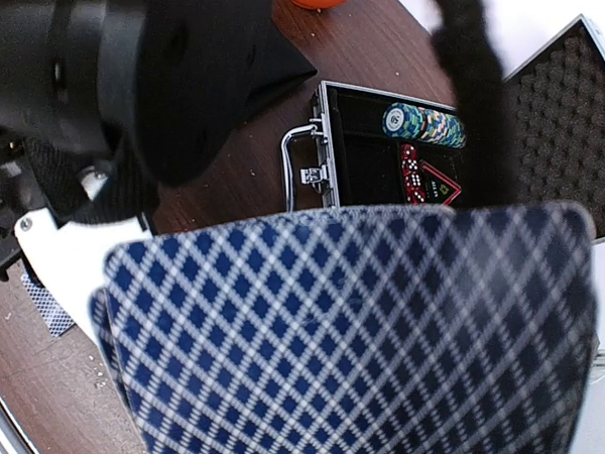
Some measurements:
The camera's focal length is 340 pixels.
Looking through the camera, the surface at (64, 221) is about 0.121 metres away.
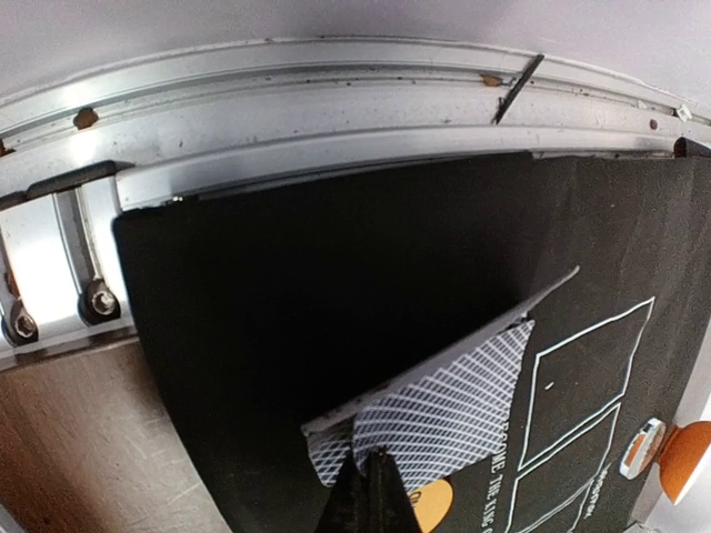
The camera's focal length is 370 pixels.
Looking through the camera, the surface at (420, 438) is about 0.105 metres away.
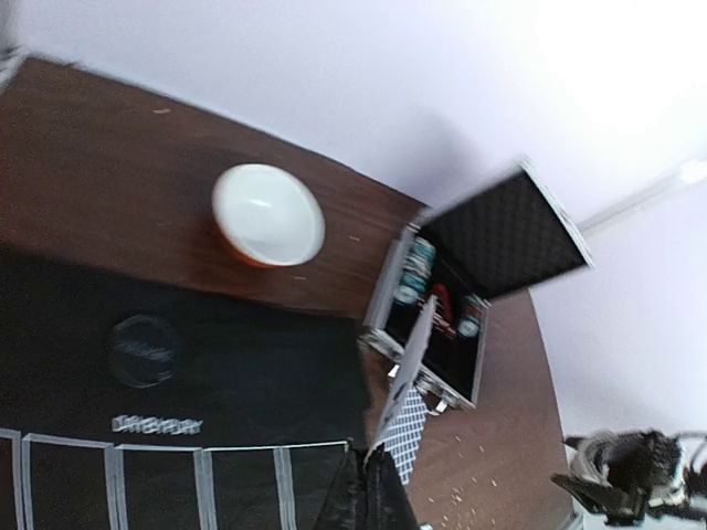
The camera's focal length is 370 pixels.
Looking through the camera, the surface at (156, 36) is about 0.326 metres away.
